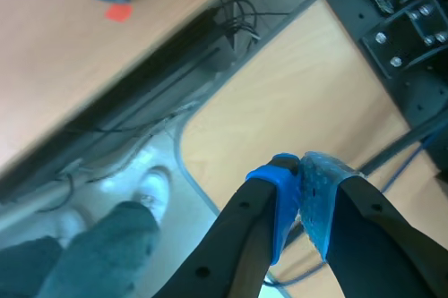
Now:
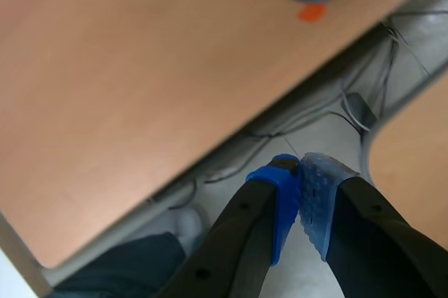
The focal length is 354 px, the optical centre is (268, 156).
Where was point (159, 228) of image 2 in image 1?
[37, 233]
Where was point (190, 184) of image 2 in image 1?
[65, 185]
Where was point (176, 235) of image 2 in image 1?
[56, 238]
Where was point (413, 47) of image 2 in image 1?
hidden
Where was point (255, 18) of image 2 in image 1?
[64, 15]
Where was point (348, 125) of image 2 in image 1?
hidden
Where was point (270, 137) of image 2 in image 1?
[152, 131]
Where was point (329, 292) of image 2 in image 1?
hidden
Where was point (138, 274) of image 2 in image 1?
[7, 284]
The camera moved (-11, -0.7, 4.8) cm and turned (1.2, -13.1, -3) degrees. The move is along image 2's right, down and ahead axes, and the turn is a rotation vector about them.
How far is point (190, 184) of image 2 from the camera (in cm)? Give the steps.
Match in image 1: (65, 185)
Lens distortion: small
Corrected for the turn = (65, 185) rotated by (-1.2, 13.1, 3) degrees = (160, 182)
Shift in x = 160 - 190 = -30 px
Pixels from centre = 160 - 268 = -108 px
Depth = (focal length * move right - pixels from centre * move ahead) / shift = (354 * (-11) - (-108) * 4.8) / (-30) = (-3894 - (-518.4)) / (-30) = -3375.6 / (-30) = 112.5 cm
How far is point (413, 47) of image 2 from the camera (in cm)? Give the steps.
Match in image 1: hidden, so can't triangulate
Estimated depth: about 102.5 cm
